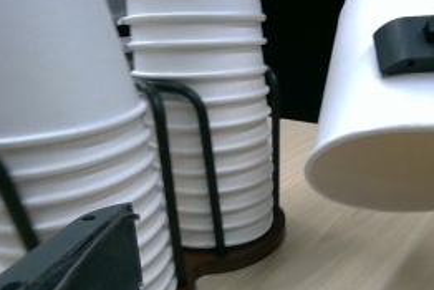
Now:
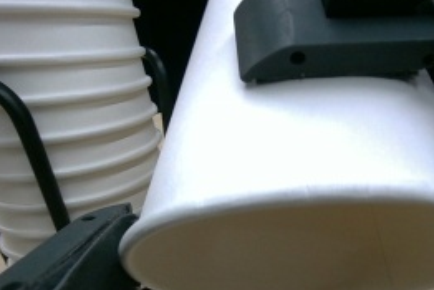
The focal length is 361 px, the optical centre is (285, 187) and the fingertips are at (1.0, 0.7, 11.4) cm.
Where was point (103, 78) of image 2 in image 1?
[245, 87]
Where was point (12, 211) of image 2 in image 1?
[183, 176]
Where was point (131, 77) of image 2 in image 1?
[260, 86]
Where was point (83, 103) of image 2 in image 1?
[234, 104]
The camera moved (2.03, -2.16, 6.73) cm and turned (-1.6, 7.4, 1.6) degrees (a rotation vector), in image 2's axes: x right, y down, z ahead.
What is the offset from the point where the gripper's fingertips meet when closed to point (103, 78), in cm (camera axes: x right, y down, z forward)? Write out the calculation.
In image 1: (245, 87)
Lens distortion: small
With the camera's turn undone = (245, 87) rotated by (1.6, -7.4, -1.6) degrees = (193, 75)
Disparity in x = 193 - 103 = 90 px
Pixels from centre = 193 - 285 = -92 px
Depth = (focal length * move right - pixels from centre * move ahead) / disparity = (361 * 2.03 - (-92) * 6.73) / 90 = (732.83 - (-619.16)) / 90 = 1351.99 / 90 = 15.0 cm
Right of the camera = (x - centre x) * depth / focal length = (103 - 285) * 15.0 / 361 = -7.6 cm
Down from the camera = (y - centre y) * depth / focal length = (78 - 187) * 15.0 / 361 = -4.5 cm
Offset = (right, down, depth) - fingertips = (-7.6, -4.5, 15.0) - (1.0, 0.7, 11.4) = (-8.6, -5.2, 3.6) cm
Would closing now pinch that exact spot? no
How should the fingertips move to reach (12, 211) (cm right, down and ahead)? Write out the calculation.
In image 1: (183, 176)
Lens distortion: small
With the camera's turn undone = (183, 176) rotated by (1.6, -7.4, -1.6) degrees = (130, 169)
Disparity in x = 130 - 12 = 118 px
Pixels from centre = 130 - 285 = -155 px
Depth = (focal length * move right - pixels from centre * move ahead) / disparity = (361 * 2.03 - (-155) * 6.73) / 118 = (732.83 - (-1043.15)) / 118 = 1775.98 / 118 = 15.1 cm
Right of the camera: about -11.6 cm
Down from the camera: about 1.0 cm
Offset = (right, down, depth) - fingertips = (-11.6, 1.0, 15.1) - (1.0, 0.7, 11.4) = (-12.6, 0.3, 3.7) cm
Would closing now pinch that exact spot? no
